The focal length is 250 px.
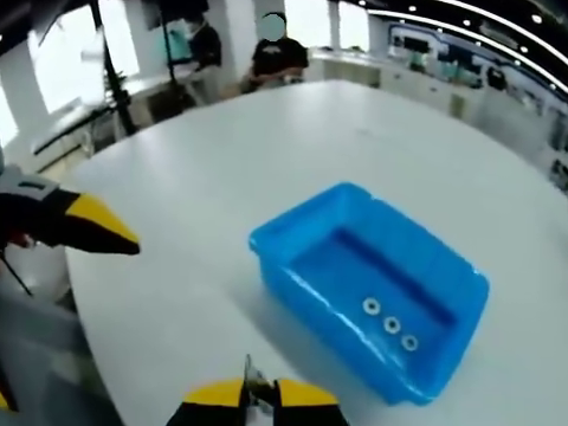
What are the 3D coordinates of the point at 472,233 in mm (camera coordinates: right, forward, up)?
(257, 270, -14)

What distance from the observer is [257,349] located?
6.54 inches

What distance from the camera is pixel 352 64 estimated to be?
9.170ft

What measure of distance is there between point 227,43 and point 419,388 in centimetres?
461.9

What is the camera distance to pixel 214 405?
6.2 centimetres

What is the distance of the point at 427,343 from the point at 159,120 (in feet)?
9.314

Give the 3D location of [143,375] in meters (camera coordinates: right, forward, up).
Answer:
(-0.108, 0.141, -0.123)

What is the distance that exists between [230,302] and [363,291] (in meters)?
0.117

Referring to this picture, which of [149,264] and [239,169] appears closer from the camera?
[149,264]

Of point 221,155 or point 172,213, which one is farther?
point 221,155

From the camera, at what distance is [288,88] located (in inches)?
34.55

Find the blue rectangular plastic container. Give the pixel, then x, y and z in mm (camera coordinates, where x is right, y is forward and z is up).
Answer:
(419,239), at (118, 194, -18)

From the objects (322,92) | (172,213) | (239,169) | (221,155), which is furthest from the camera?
(322,92)

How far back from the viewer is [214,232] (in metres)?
0.266

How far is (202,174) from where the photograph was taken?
14.51 inches

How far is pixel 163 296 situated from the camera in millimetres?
201

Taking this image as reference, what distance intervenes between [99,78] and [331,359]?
779 mm

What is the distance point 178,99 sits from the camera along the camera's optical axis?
170.3 centimetres
